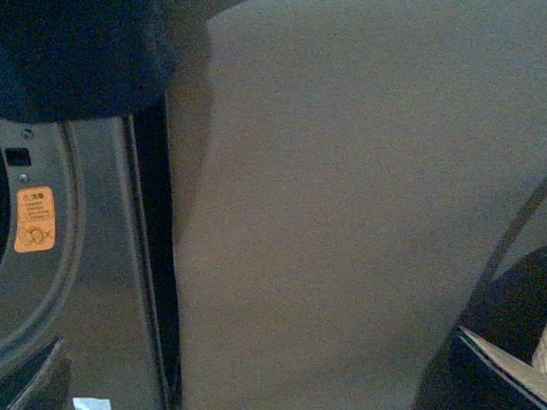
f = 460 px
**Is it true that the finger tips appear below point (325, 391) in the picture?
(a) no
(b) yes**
a

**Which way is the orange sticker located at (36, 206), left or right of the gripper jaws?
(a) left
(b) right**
a

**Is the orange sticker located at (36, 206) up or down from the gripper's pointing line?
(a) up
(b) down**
b

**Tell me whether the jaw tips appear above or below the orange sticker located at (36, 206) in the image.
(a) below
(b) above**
a

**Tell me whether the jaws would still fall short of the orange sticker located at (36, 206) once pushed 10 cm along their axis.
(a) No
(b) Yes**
b

